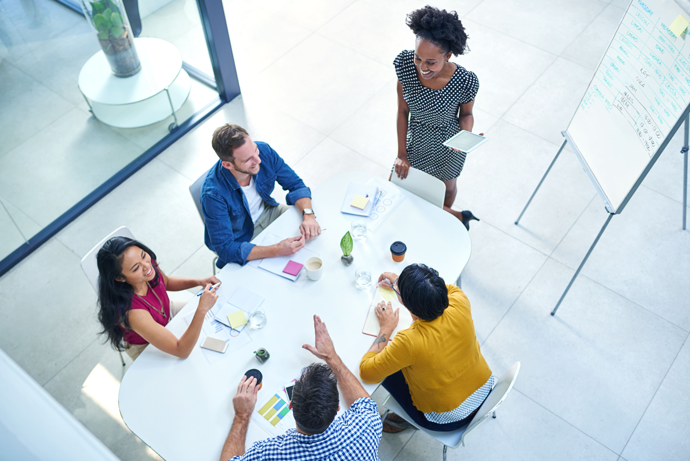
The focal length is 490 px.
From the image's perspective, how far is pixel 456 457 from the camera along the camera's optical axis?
2.78 metres

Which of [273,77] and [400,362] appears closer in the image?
[400,362]

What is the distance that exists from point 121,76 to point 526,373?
3.74 meters

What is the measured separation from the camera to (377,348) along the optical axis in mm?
2229

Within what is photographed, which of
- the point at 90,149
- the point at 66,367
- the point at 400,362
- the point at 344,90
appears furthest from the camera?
the point at 344,90

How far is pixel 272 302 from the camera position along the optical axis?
246cm

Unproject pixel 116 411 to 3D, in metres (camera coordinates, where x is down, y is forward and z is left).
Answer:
(1.11, 3.00, 1.40)

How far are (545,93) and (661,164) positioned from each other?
1216 mm

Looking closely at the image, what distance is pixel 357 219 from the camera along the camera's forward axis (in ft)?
9.16

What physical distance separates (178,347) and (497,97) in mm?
3780

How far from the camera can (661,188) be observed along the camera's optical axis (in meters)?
3.99

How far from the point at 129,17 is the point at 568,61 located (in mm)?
4102

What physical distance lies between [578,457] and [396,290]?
60.9 inches

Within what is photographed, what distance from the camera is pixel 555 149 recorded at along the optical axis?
429 centimetres

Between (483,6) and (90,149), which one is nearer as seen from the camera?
(90,149)

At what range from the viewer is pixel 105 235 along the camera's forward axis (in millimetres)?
3869

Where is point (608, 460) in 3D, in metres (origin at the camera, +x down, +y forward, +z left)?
(1.30, 2.77, -1.49)

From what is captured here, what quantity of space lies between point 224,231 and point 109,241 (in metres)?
0.60

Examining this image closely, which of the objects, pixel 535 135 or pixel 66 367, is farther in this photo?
pixel 535 135

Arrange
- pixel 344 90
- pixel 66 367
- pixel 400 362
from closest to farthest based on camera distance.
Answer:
1. pixel 400 362
2. pixel 66 367
3. pixel 344 90

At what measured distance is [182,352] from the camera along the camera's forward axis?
2246mm

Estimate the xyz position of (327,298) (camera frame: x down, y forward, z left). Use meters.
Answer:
(0.34, 2.46, 0.09)

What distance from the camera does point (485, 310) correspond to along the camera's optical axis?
11.1ft
